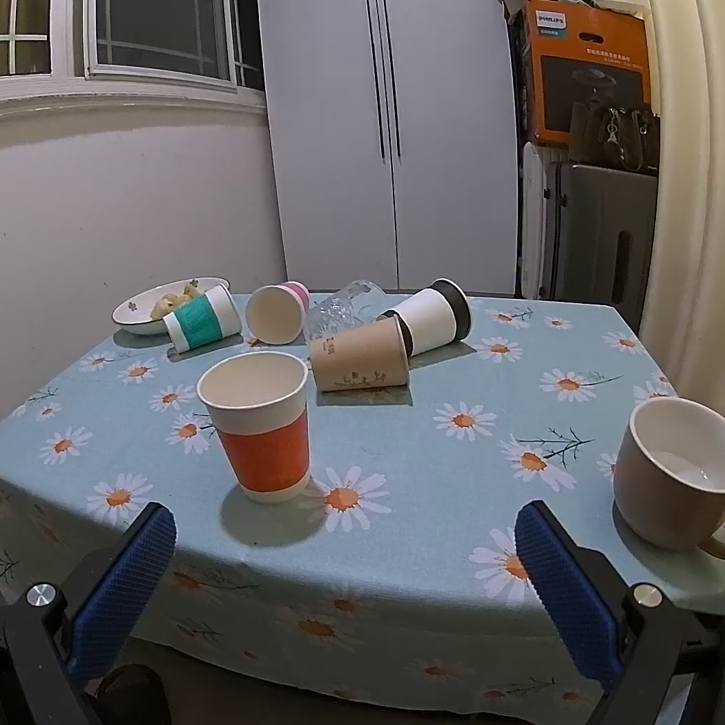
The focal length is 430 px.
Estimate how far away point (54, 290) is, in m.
0.753
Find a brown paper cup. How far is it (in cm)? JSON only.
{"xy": [368, 354], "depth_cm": 38.5}
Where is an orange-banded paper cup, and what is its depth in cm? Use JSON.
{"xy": [268, 463], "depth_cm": 27.5}
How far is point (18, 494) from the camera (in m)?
0.325
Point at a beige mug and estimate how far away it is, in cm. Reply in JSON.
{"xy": [671, 479], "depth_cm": 18.2}
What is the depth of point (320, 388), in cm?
41.0
